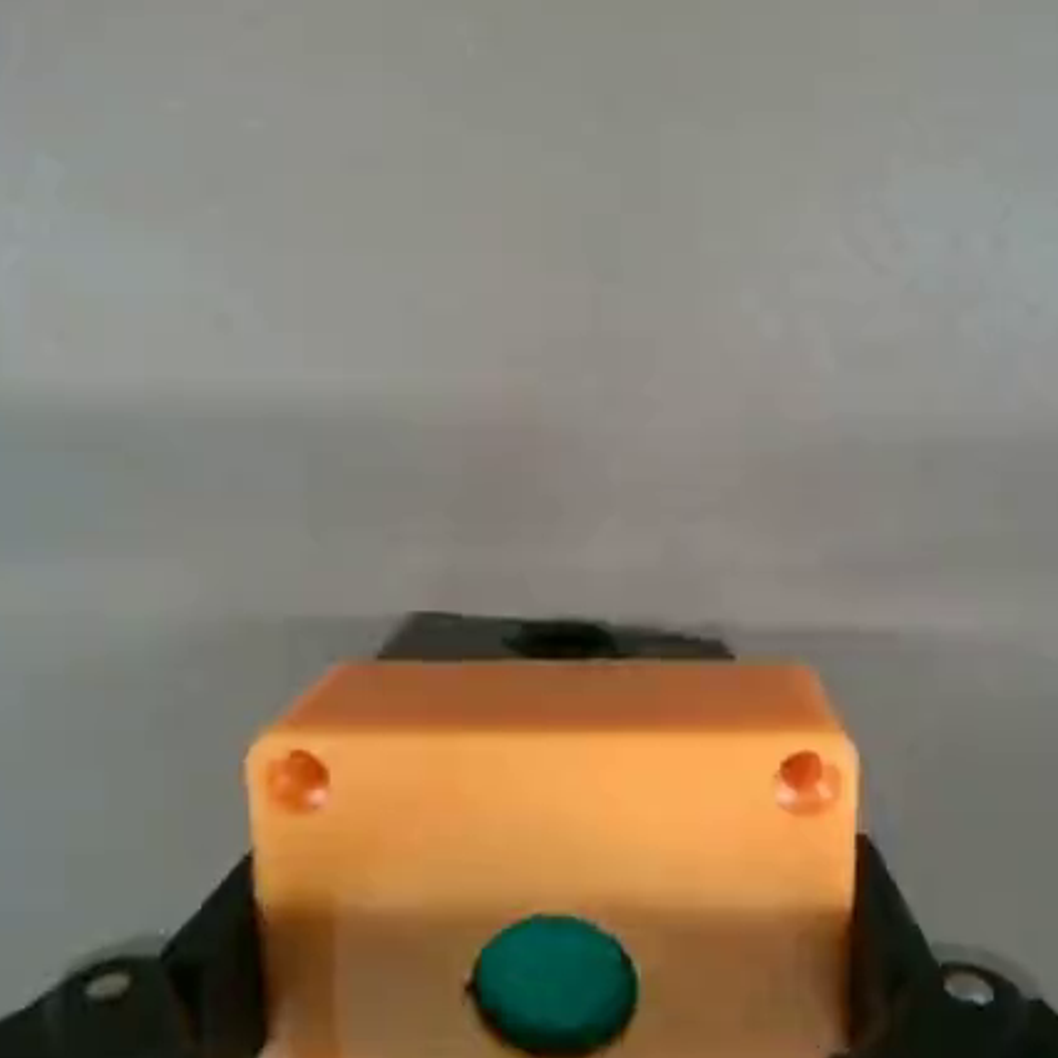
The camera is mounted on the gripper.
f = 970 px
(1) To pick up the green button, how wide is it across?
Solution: 0.020 metres
